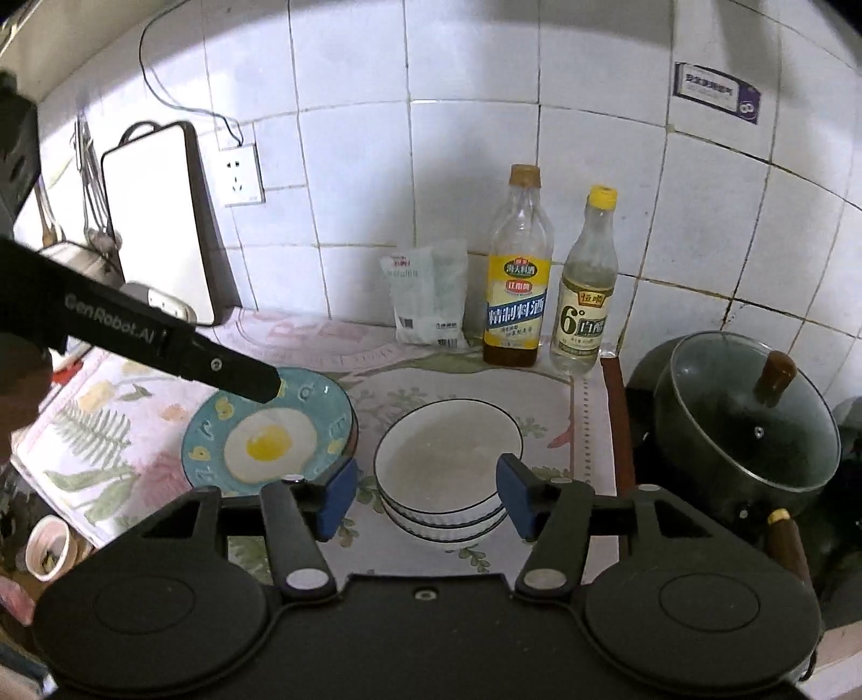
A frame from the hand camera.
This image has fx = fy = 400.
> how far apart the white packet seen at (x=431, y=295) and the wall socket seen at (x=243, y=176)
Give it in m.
0.344m
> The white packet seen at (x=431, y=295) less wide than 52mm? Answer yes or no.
no
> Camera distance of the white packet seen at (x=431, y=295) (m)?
0.534m
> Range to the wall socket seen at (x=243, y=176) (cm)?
50.9cm
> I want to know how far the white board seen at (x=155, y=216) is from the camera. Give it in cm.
55.4cm
